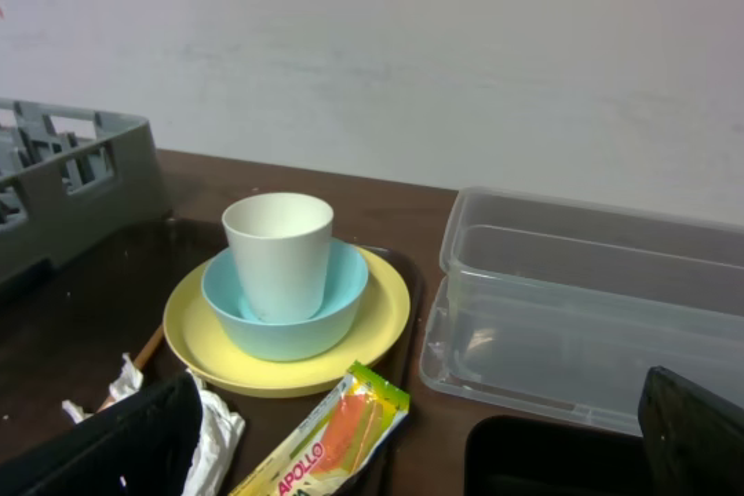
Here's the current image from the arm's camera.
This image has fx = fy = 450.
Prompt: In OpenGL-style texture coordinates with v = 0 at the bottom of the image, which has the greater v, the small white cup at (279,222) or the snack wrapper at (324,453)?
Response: the small white cup

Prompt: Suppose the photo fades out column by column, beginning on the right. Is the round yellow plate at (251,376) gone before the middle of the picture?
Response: no

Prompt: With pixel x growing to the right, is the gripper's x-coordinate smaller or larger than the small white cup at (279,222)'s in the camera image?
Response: larger

